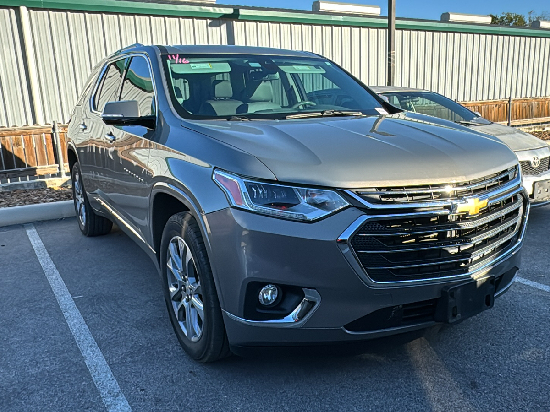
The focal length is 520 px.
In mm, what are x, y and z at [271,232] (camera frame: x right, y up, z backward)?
(-16, -121, -2387)

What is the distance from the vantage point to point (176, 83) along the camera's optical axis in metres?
3.62

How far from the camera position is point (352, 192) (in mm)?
2397

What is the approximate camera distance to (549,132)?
16007 mm

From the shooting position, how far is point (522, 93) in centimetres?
1787

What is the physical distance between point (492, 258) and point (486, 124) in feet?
15.6

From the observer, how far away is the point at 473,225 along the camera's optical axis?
258 cm

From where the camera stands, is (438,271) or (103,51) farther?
(103,51)

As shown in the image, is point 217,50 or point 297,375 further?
point 217,50

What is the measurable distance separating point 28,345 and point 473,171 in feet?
9.73

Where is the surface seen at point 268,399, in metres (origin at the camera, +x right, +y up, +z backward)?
(-0.03, -1.01, -2.70)

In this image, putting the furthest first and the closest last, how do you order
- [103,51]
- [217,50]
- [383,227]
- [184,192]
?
[103,51] → [217,50] → [184,192] → [383,227]

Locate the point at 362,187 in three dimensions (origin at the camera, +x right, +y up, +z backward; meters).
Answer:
(0.41, 0.09, -2.40)

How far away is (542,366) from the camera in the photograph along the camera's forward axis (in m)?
2.86

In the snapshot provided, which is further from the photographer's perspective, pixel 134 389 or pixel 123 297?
pixel 123 297

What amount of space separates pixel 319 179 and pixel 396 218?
1.33ft

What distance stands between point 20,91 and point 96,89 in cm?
661

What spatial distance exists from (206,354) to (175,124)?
1.39 meters

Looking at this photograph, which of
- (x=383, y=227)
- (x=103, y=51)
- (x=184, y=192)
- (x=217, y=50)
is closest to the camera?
(x=383, y=227)

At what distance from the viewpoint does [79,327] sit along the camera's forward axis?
371cm

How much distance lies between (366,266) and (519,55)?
1784 centimetres

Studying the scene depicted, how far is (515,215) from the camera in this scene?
300 cm

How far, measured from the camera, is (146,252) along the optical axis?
3873mm
